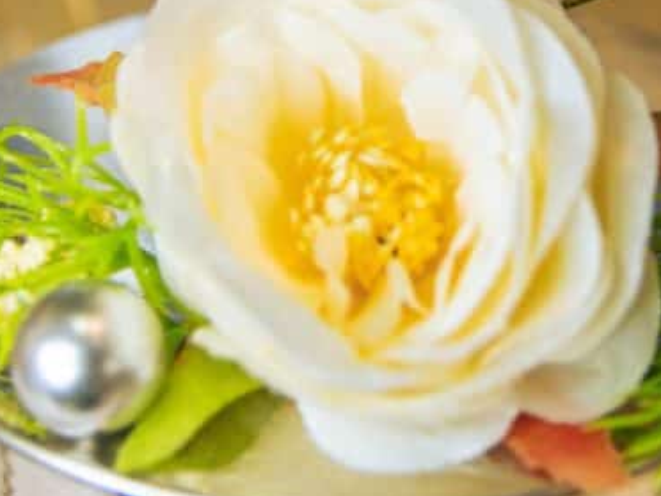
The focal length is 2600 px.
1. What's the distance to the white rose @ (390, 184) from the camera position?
24.1 cm
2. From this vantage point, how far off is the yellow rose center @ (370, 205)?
24.0 cm
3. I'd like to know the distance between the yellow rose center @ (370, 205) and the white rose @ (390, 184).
0.3 cm
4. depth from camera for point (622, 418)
24.6 cm
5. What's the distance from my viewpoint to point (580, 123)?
23.5 cm
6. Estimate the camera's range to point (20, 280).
25.6 cm
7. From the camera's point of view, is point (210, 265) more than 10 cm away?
yes
